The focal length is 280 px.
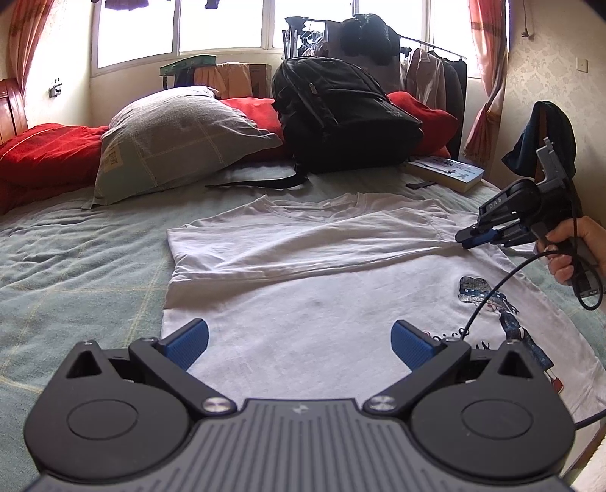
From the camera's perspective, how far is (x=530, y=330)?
0.226m

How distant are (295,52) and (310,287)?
185.6 cm

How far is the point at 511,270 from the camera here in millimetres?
314

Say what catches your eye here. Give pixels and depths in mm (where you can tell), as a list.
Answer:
- white T-shirt [303,288]: 285 mm
- cable [487,296]
- black backpack [341,114]: 547 mm
- grey pillow [178,133]: 551 mm

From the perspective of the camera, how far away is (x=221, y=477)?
0.037m

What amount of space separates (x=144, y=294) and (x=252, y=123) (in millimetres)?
525

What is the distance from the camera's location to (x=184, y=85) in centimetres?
142.7

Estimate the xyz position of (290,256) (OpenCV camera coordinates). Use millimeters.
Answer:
(-11, 2, 332)

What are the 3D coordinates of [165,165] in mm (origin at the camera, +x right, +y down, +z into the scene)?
(-288, -192, 535)

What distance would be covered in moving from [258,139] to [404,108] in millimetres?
571

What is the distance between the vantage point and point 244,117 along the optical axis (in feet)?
2.200

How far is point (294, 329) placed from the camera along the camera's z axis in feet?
0.786

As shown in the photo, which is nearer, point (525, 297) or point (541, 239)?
point (541, 239)

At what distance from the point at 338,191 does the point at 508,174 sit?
1642 millimetres

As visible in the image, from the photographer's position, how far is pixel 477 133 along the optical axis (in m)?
1.666

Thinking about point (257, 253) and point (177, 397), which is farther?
point (257, 253)

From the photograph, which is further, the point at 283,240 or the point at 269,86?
the point at 269,86

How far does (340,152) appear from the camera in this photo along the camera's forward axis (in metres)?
0.590
